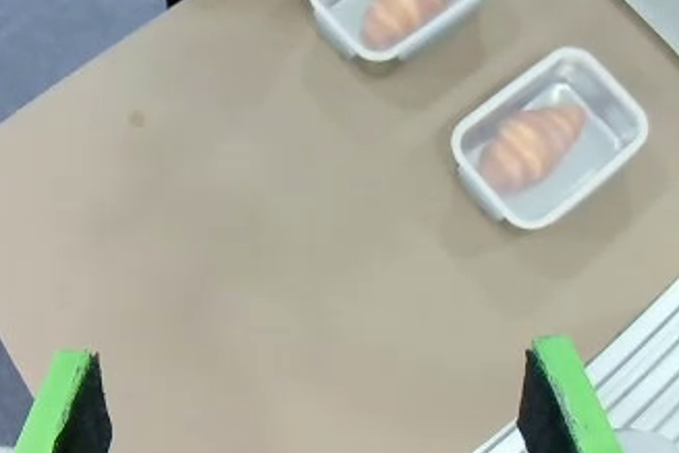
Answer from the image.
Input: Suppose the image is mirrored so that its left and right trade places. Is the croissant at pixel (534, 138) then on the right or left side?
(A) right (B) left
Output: (B) left
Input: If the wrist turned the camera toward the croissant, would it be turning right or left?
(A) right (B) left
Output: (A) right
